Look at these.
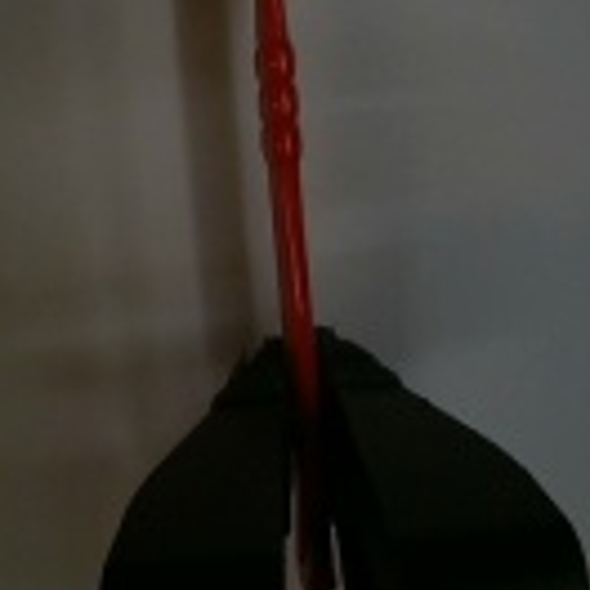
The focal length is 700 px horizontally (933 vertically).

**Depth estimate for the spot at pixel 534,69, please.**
Approximately 16.7 cm

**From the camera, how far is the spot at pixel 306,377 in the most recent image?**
Approximately 11.5 cm

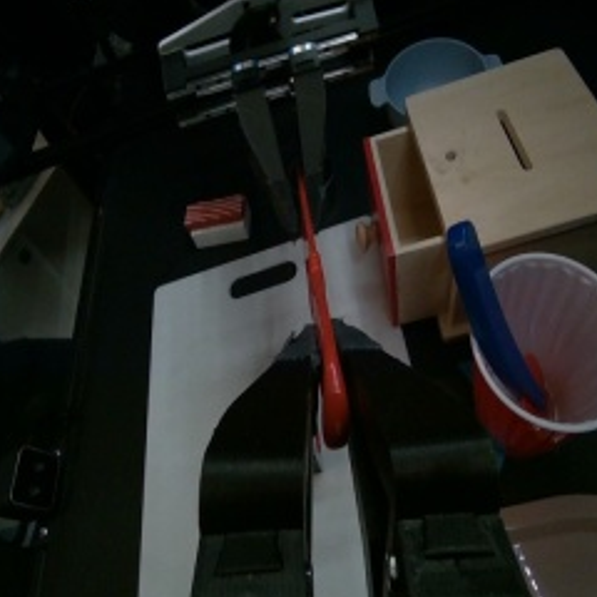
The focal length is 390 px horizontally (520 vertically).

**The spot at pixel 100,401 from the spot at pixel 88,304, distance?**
Approximately 11.4 cm

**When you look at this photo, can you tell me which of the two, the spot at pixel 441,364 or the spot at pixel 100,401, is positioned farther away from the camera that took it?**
The spot at pixel 100,401

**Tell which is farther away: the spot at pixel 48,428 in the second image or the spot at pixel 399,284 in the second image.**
The spot at pixel 48,428 in the second image

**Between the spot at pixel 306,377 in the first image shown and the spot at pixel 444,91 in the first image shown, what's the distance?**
Approximately 7.6 cm

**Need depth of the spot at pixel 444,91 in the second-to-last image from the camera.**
Approximately 16.5 cm

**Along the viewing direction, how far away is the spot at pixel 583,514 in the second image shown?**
Approximately 28.3 cm

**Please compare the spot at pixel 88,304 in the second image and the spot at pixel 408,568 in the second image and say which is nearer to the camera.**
The spot at pixel 408,568 in the second image

